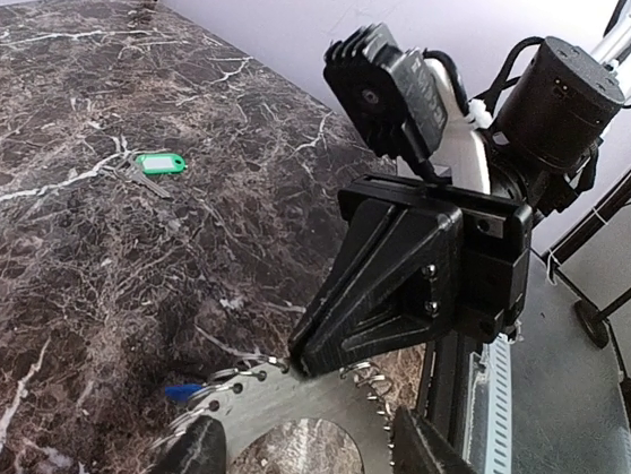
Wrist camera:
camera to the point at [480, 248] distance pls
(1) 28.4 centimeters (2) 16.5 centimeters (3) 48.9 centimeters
(2) 16.5 centimeters
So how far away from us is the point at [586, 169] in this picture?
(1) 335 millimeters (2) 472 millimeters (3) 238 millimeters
(3) 238 millimeters
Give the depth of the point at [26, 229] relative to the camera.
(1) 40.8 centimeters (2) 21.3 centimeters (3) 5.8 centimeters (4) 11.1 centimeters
(2) 21.3 centimeters
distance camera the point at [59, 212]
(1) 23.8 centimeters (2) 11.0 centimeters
(1) 23.8 centimeters
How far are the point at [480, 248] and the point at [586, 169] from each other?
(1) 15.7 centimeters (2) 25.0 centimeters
(1) 15.7 centimeters
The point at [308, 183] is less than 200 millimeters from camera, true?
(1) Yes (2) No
(2) No
